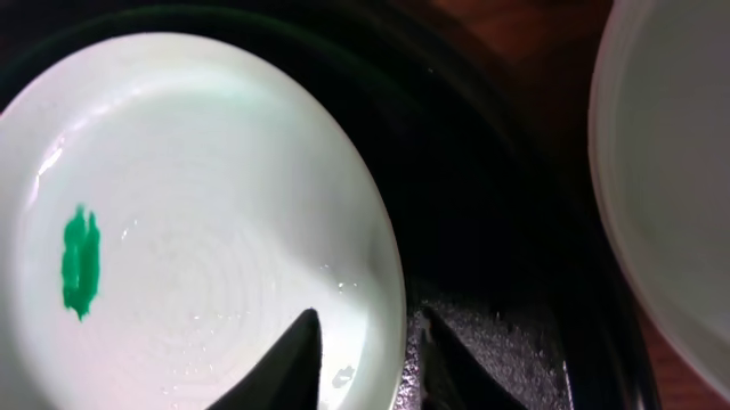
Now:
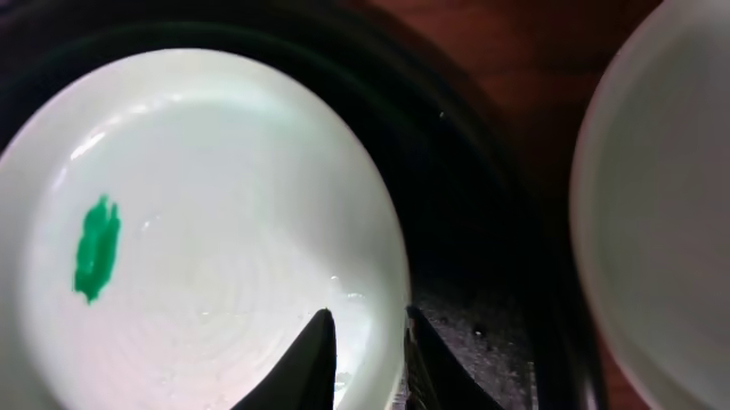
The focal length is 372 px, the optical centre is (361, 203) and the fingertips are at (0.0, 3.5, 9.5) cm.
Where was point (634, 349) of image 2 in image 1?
[682, 317]
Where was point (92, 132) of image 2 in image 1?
[58, 140]
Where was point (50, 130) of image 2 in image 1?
[14, 140]
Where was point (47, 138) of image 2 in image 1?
[13, 149]
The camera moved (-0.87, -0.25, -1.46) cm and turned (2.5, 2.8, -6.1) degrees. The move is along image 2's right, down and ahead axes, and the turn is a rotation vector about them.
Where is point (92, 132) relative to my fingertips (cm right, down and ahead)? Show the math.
Match in image 1: (58, 140)
Lens distortion: small
Without the rotation = (58, 140) rotated by (-2.5, -2.8, 6.1) degrees = (37, 120)
Parallax in x = 37 - 92 = -55 px
Pixels from centre = 37 - 361 = -324 px
Depth = (focal length * move right - pixels from centre * move ahead) / parallax = (372 * (-0.87) - (-324) * (-1.46)) / (-55) = (-323.64 - 473.04) / (-55) = -796.68 / (-55) = 14.5 cm
Right of the camera = (x - centre x) * depth / focal length = (92 - 361) * 14.5 / 372 = -10.5 cm
Down from the camera = (y - centre y) * depth / focal length = (132 - 203) * 14.5 / 372 = -2.8 cm
From the fingertips = (right, down, depth) - fingertips = (-10.5, -2.8, 14.5) - (0.0, 3.5, 9.5) = (-10.5, -6.3, 5.0) cm
Is that point where the fingertips would close? no
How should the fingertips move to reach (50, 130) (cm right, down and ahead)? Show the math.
Match in image 1: (14, 140)
Lens distortion: small
Without the rotation = (14, 140) rotated by (-2.5, -2.8, 6.1) degrees = (-10, 115)
Parallax in x = -10 - 50 = -60 px
Pixels from centre = -10 - 361 = -371 px
Depth = (focal length * move right - pixels from centre * move ahead) / parallax = (372 * (-0.87) - (-371) * (-1.46)) / (-60) = (-323.64 - 541.66) / (-60) = -865.3 / (-60) = 14.4 cm
Right of the camera ~ -12.2 cm
Down from the camera ~ -2.9 cm
From the fingertips = (right, down, depth) - fingertips = (-12.2, -2.9, 14.4) - (0.0, 3.5, 9.5) = (-12.2, -6.4, 4.9) cm
Is that point where the fingertips would close? no
